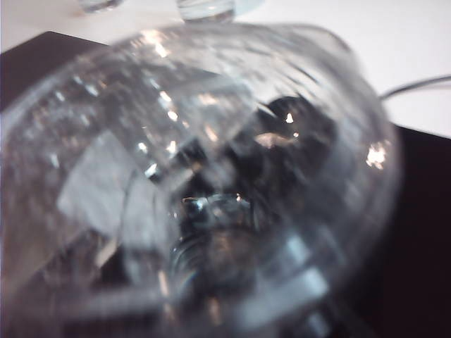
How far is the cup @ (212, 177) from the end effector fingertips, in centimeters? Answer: 10.7 centimeters
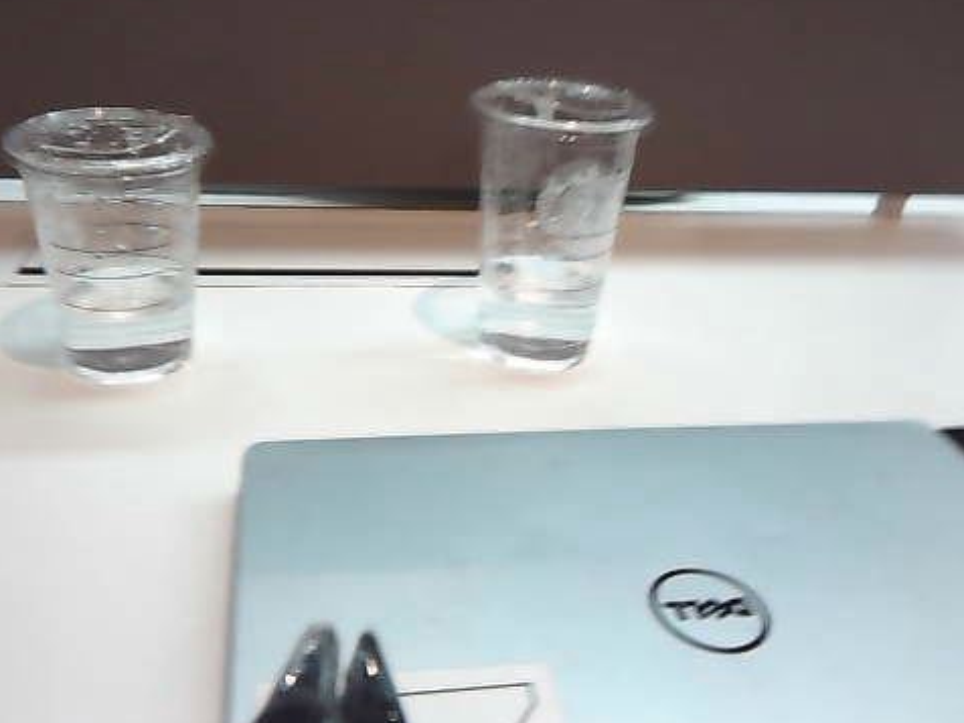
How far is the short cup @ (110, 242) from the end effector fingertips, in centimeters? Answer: 37.9 centimeters
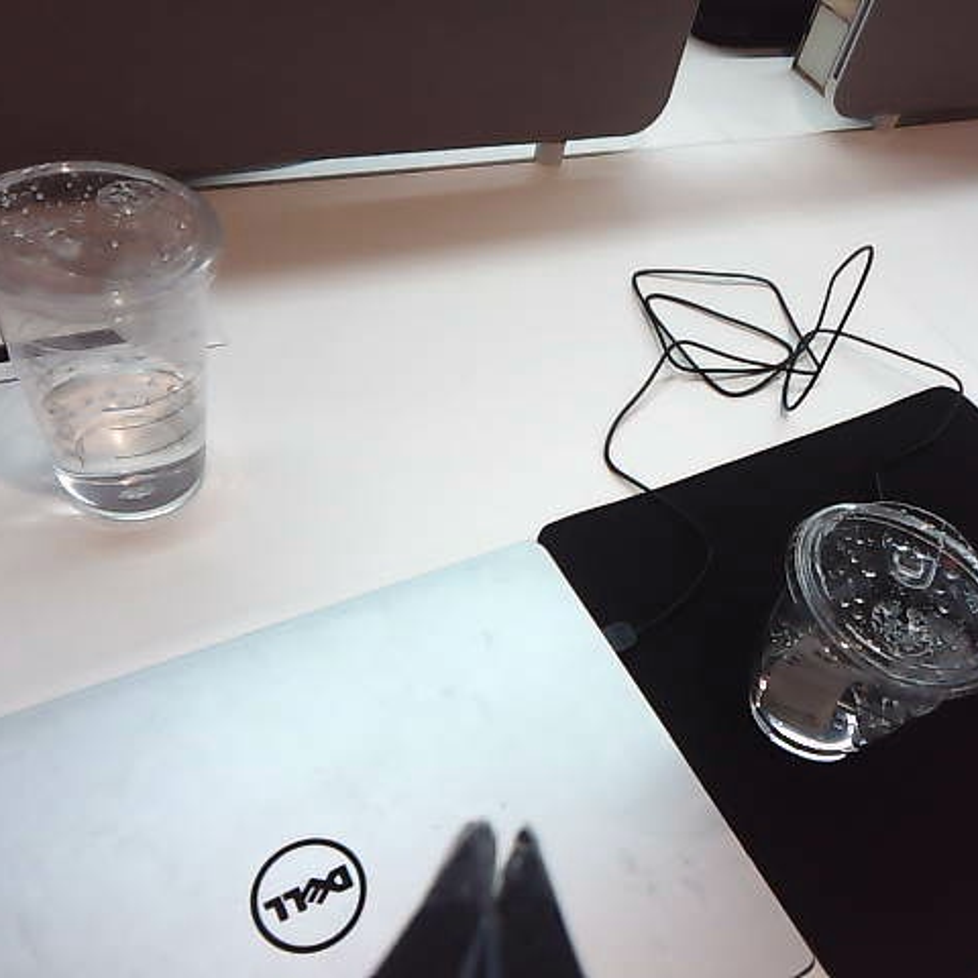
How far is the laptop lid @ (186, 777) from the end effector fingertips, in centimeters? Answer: 31.0 centimeters
